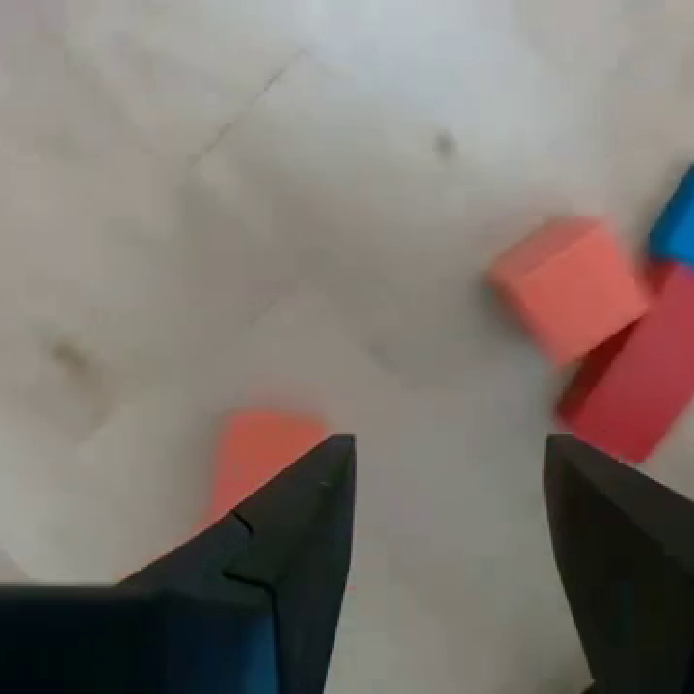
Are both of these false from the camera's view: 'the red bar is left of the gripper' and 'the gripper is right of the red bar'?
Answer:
Yes
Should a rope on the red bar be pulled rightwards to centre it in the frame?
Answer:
No
